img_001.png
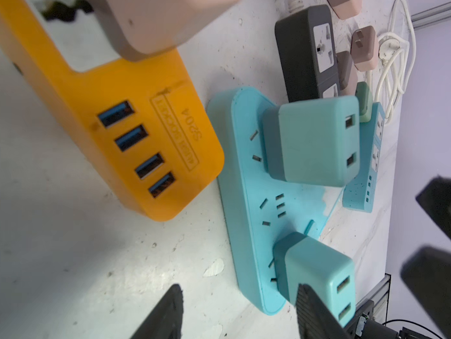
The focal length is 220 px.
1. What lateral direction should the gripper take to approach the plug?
Right.
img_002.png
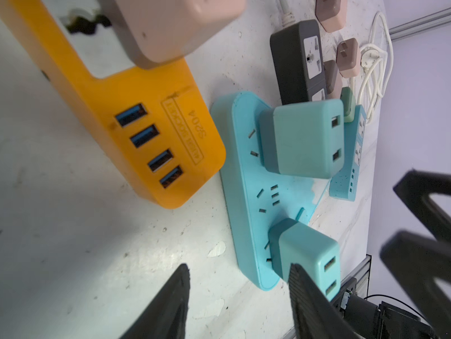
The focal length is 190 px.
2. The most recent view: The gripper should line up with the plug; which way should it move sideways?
Right.
